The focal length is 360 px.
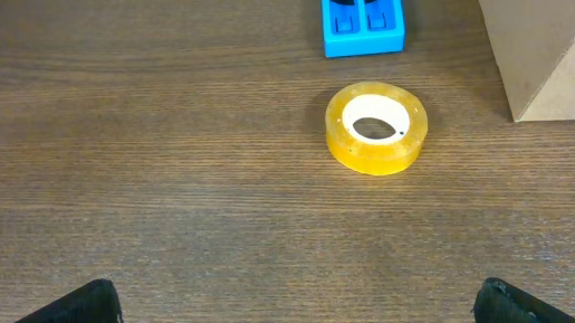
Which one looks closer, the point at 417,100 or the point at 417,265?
the point at 417,265

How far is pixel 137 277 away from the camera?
7.70 inches

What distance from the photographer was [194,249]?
0.20m

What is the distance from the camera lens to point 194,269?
193 mm

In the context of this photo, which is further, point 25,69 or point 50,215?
point 25,69

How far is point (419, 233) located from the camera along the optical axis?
0.19m

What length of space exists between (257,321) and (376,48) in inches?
7.23

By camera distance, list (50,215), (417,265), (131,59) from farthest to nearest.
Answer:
(131,59) → (50,215) → (417,265)

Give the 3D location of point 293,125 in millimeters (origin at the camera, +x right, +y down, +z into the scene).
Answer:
(4, -22, 230)

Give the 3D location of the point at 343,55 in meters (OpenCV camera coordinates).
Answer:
(0.038, -0.073, 0.249)

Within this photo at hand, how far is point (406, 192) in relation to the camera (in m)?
0.20

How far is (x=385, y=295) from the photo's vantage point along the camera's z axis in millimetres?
174

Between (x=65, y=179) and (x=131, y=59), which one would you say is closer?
(x=65, y=179)

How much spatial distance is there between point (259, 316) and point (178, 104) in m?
0.15

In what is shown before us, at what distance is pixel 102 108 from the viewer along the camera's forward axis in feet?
0.85

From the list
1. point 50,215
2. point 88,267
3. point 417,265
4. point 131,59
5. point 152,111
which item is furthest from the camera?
point 131,59

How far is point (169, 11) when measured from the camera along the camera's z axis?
0.30 meters

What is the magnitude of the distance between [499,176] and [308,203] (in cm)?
10.7

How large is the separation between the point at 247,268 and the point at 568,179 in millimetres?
180

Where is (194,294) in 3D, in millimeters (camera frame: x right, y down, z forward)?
(-48, 69, 187)

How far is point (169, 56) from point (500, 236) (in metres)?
0.25

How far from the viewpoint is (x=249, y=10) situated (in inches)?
11.43

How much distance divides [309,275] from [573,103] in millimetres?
170
